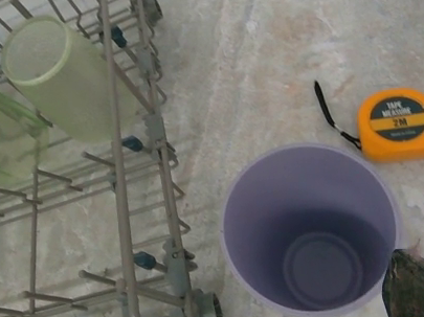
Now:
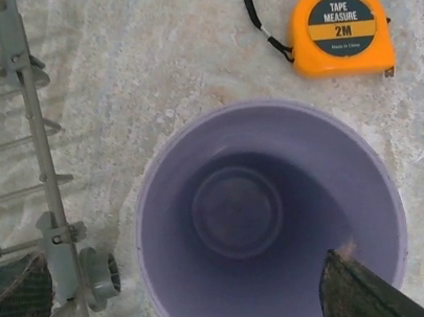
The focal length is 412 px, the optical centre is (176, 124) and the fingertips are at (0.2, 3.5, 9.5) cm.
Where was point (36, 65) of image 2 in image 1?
[170, 148]
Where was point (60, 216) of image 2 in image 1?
[178, 241]
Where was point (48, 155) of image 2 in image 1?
[174, 203]
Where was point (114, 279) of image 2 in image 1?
out of view
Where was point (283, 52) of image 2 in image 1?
[353, 143]
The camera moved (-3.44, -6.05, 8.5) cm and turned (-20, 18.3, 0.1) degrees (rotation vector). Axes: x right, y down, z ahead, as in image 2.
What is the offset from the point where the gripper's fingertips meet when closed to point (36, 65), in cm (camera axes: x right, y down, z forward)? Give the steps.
Same point in image 1: (170, 148)
Lens distortion: small
Without the rotation = (170, 148) rotated by (20, -18.3, -0.1) degrees = (28, -4)
Shift in y = -4 - 65 = -69 px
Pixels from centre = -4 - 124 = -128 px
Depth = (focal length * move down - pixels from centre * move ahead) / shift = (412 * (-6.05) - (-128) * 8.5) / (-69) = (-2492.6 - (-1088)) / (-69) = -1404.6 / (-69) = 20.4 cm
Right of the camera = (x - centre x) * depth / focal length = (36 - 176) * 20.4 / 412 = -6.9 cm
Down from the camera = (y - centre y) * depth / focal length = (65 - 124) * 20.4 / 412 = -2.9 cm
Offset = (right, down, depth) - fingertips = (-6.9, -2.9, 20.4) - (0.2, 3.5, 9.5) = (-7.1, -6.4, 10.9) cm
Between the fingers? no
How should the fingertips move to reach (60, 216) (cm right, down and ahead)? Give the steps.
Same point in image 1: (178, 241)
Lens distortion: small
Without the rotation = (178, 241) rotated by (20, -18.3, -0.1) degrees = (43, 95)
Shift in y = 95 - 216 = -121 px
Pixels from centre = 95 - 124 = -29 px
Depth = (focal length * move down - pixels from centre * move ahead) / shift = (412 * (-6.05) - (-29) * 8.5) / (-121) = (-2492.6 - (-246.5)) / (-121) = -2246.1 / (-121) = 18.6 cm
Right of the camera = (x - centre x) * depth / focal length = (60 - 176) * 18.6 / 412 = -5.2 cm
Down from the camera = (y - centre y) * depth / focal length = (216 - 124) * 18.6 / 412 = 4.2 cm
Offset = (right, down, depth) - fingertips = (-5.2, 4.2, 18.6) - (0.2, 3.5, 9.5) = (-5.4, 0.7, 9.1) cm
Between the fingers? no
